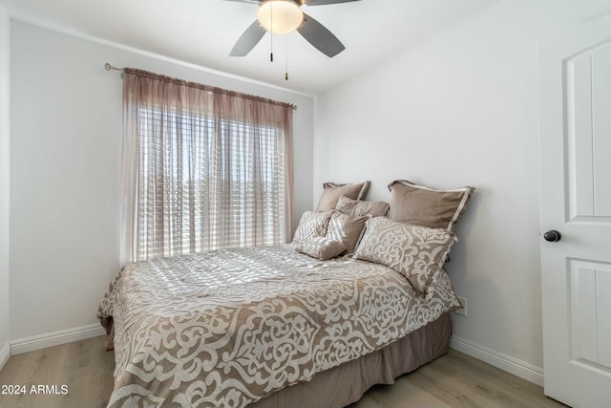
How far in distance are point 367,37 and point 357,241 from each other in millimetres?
1737

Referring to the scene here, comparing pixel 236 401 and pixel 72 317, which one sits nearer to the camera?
pixel 236 401

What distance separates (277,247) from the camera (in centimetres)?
274

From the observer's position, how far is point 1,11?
1.91 meters

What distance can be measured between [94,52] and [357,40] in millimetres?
2271

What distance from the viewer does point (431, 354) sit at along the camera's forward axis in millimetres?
1940

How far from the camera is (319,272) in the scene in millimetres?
1789

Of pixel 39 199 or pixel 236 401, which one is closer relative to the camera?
pixel 236 401

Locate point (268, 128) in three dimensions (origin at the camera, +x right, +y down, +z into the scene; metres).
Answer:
(-0.44, -0.90, 3.22)

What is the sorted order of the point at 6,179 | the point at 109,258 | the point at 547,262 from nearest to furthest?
the point at 547,262 → the point at 6,179 → the point at 109,258

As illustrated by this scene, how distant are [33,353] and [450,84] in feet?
12.6

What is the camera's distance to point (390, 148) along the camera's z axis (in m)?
2.65

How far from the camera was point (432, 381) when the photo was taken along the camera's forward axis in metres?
1.71

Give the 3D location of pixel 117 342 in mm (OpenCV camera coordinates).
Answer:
(-935, 690, 1354)

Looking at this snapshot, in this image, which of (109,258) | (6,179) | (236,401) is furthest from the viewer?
(109,258)

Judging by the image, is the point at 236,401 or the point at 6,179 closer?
the point at 236,401

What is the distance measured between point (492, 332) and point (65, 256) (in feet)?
11.0

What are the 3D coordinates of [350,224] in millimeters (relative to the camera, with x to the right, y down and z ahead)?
(401, 177, 2400)

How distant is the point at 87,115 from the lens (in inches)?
91.3

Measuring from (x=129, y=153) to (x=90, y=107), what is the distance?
1.54ft

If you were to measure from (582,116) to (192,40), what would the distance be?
2786 mm

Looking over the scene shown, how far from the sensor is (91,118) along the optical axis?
91.8 inches

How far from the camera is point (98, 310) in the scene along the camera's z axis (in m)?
2.23
